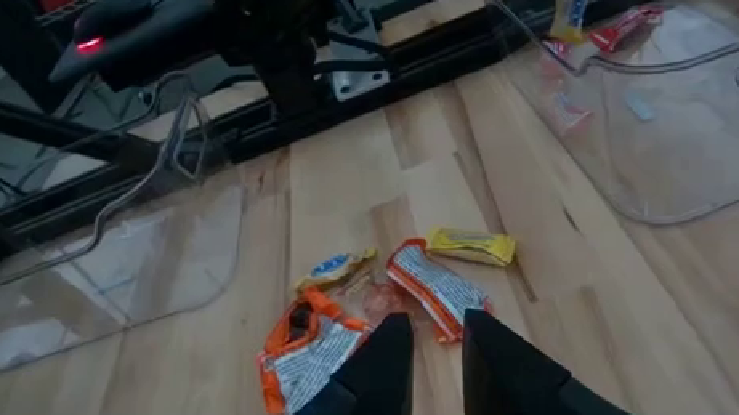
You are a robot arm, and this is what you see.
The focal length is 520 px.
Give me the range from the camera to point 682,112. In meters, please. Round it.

About 0.34 meters.

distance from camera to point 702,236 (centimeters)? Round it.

27 centimeters.

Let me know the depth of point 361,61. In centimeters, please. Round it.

I'd estimate 48 centimeters.

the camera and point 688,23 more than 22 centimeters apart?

Yes.

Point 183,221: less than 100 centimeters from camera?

Yes.

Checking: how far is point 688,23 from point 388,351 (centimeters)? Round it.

approx 44 centimeters

